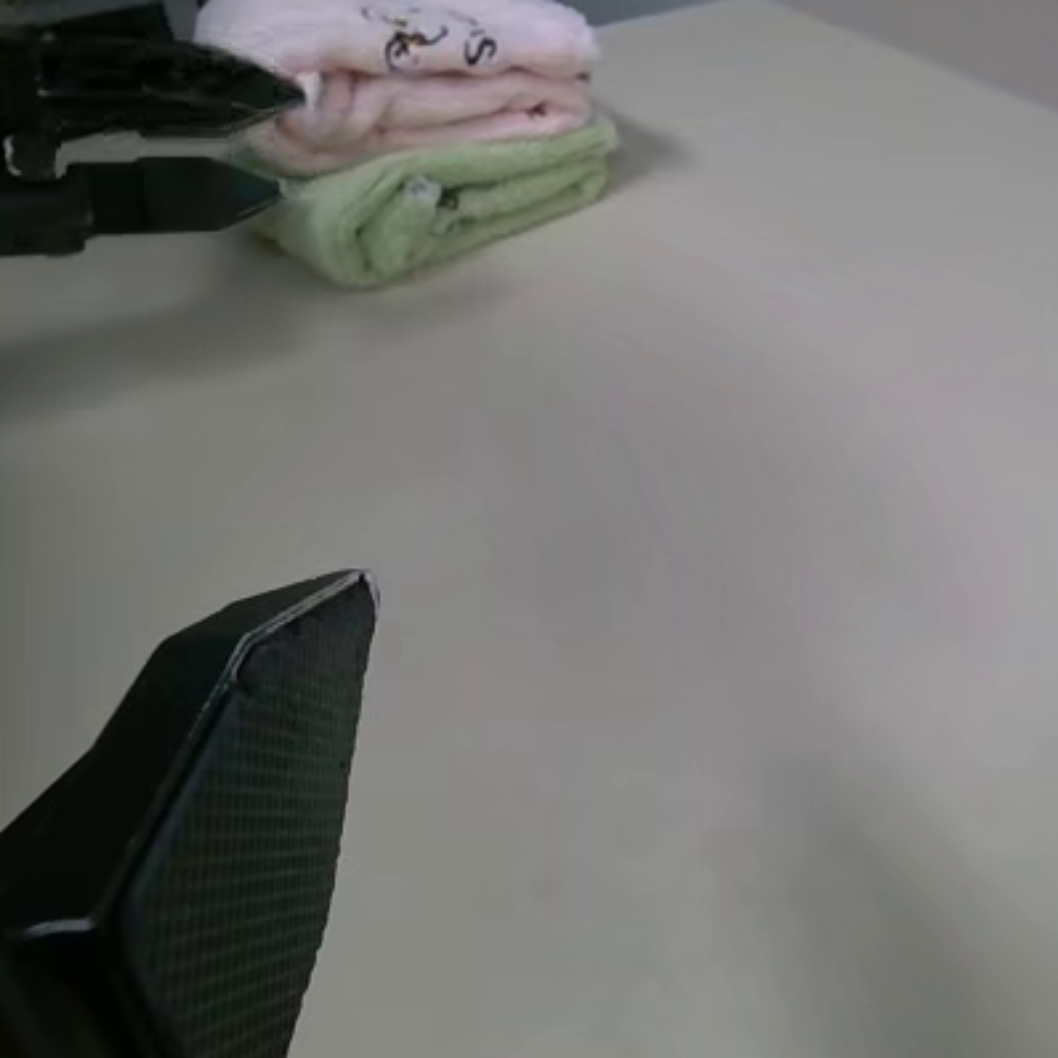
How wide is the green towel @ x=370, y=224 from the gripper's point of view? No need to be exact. approx. 0.04 metres
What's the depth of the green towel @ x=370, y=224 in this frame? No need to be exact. approx. 0.42 metres
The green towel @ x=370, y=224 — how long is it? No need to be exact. approx. 0.15 metres
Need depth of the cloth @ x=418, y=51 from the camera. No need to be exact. approx. 0.42 metres
